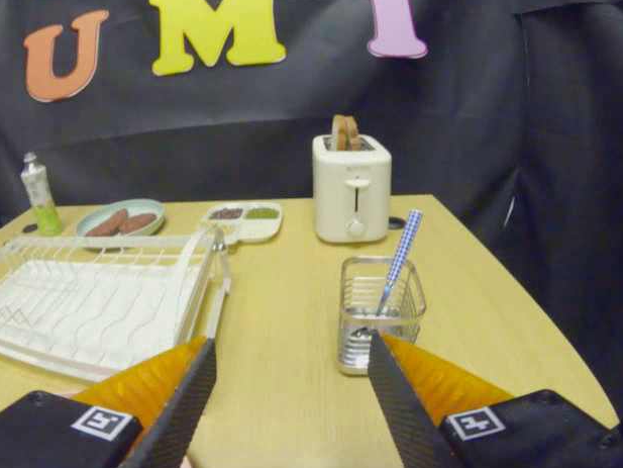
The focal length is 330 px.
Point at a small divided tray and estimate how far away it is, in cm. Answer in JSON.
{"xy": [245, 221], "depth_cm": 64.0}
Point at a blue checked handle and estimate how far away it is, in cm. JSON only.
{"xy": [398, 257], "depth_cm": 29.7}
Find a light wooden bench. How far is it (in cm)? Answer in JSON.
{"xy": [288, 410], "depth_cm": 24.9}
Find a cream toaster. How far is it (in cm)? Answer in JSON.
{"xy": [350, 188], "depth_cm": 49.7}
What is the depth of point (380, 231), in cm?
54.3
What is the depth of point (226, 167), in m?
0.819
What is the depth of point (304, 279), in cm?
47.5
